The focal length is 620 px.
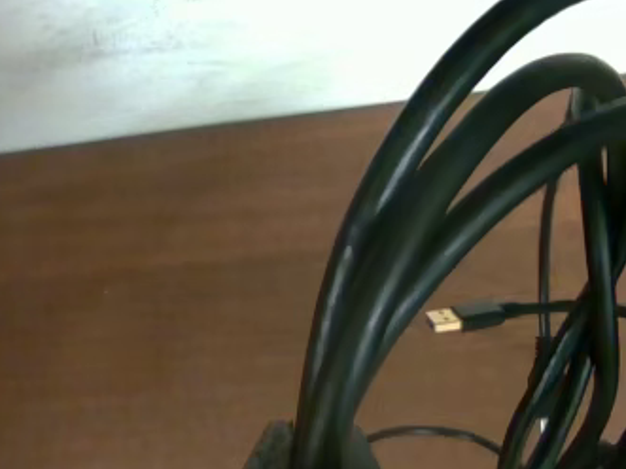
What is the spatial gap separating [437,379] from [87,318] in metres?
0.327

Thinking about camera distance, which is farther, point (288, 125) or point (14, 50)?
point (288, 125)

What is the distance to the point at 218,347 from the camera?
54.9cm

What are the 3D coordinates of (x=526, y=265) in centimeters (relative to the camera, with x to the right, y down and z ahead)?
(18.6, 2.7, 52.9)

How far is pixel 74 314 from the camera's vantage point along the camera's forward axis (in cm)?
58.6

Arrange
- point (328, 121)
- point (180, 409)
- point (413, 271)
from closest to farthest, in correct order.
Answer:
point (413, 271)
point (180, 409)
point (328, 121)

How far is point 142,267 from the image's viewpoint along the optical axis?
1.949 ft

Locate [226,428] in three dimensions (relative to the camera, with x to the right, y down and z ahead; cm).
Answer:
(-7.3, 16.3, 51.7)

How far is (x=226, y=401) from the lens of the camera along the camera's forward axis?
527 mm

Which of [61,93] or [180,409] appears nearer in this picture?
[180,409]

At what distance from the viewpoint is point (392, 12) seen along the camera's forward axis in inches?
20.04

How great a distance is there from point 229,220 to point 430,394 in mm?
248

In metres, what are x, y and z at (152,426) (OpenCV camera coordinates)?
(-0.138, 0.165, 0.529)

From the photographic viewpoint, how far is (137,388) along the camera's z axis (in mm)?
545

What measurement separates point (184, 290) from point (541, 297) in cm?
31.9

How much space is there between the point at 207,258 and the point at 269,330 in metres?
0.096

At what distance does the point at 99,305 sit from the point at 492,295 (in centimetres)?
36.2

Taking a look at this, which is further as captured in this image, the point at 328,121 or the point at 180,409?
the point at 328,121

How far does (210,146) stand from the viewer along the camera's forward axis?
63.7 cm

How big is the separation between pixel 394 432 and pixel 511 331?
12.8 cm

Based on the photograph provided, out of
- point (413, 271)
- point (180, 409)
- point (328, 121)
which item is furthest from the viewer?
point (328, 121)

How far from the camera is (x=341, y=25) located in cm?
52.2

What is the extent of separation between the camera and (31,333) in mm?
586
